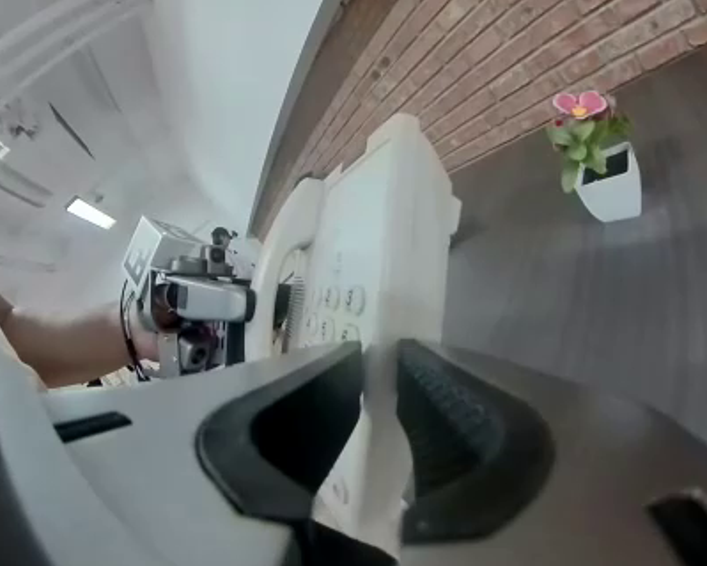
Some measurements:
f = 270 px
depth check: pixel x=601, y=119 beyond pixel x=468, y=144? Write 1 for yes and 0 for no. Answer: 0
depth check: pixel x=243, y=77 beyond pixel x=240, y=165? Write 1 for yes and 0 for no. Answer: 0
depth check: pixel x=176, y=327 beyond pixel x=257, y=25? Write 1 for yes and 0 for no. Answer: 0
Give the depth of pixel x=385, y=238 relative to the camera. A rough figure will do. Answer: 12 cm.
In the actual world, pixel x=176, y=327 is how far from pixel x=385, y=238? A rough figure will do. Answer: 23 cm.
